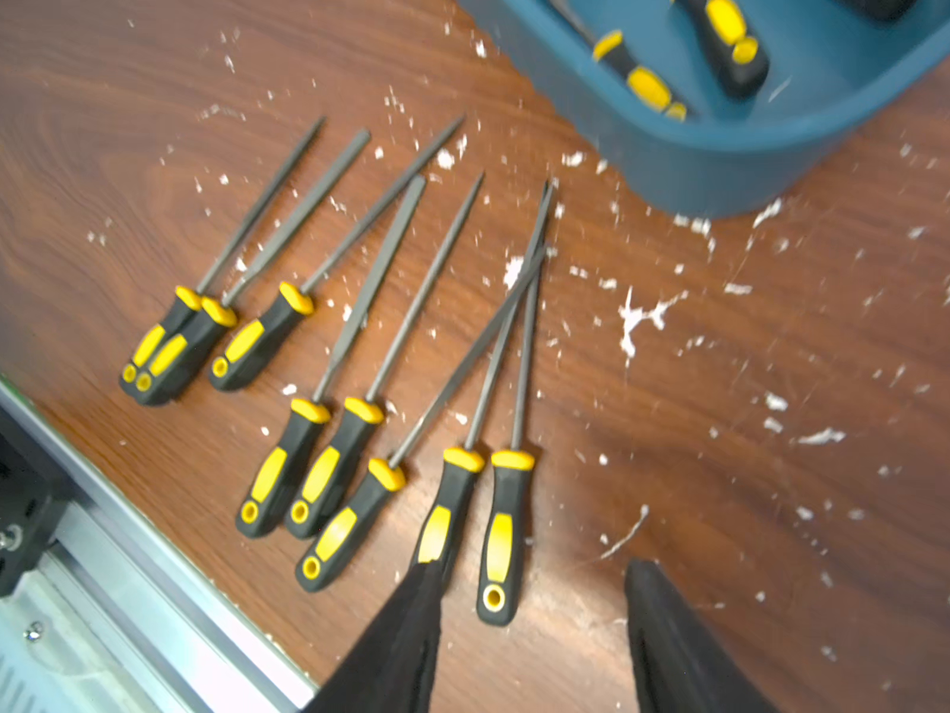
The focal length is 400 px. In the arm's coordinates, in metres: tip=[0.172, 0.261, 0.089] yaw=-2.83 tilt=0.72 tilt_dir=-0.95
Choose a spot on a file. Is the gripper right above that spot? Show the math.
File: at (501, 537)
Where the gripper would land: (566, 531)
Gap right in the image ≈ -0.023 m
Gap up in the image ≈ -0.001 m
Image right, in the arm's axes = (cos(yaw), sin(yaw)) = (cos(-2.83), sin(-2.83)) = (-0.952, -0.307)
Image up, in the arm's axes = (-sin(yaw), cos(yaw)) = (0.307, -0.952)
Move = gap right * image right + gap up * image up = -0.023 * (-0.952, -0.307) + (-0.001) * (0.307, -0.952) = (0.022, 0.008) m
Target = tip + move = (0.172, 0.261) + (0.022, 0.008) = (0.194, 0.269) m
Distance to move = sqrt(0.022^2 + 0.008^2) = 0.023 m
Lined up (within 0.02 m)? 0.023 >= 0.02, so no
